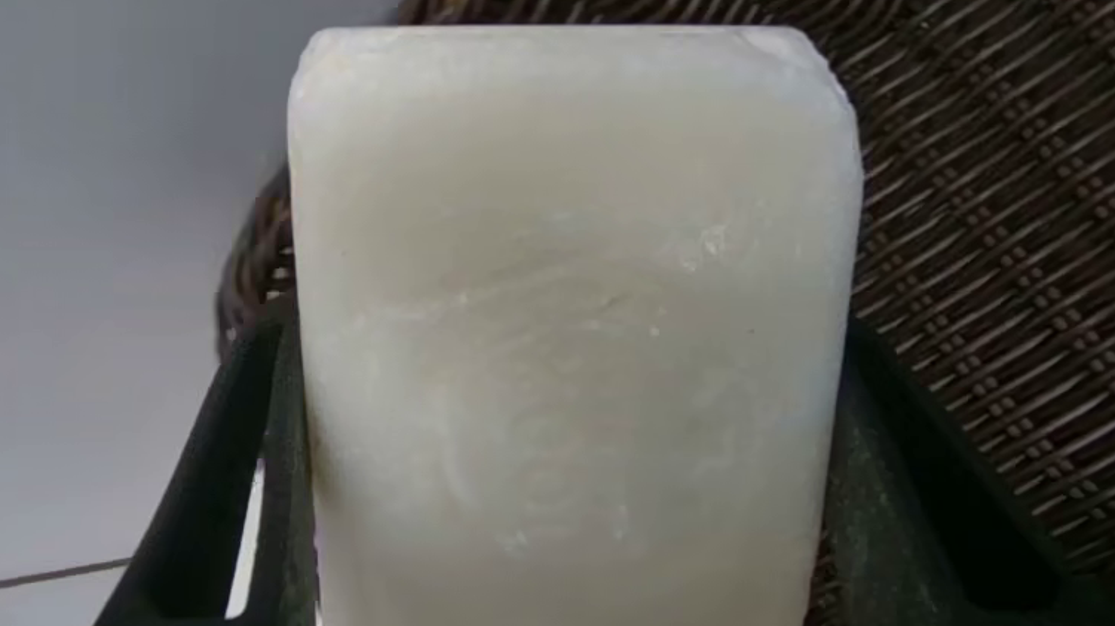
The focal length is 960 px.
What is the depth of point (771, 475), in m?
0.111
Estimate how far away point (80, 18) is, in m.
0.191
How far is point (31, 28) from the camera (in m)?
0.189
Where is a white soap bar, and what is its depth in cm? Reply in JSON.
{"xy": [582, 186], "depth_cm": 10.0}
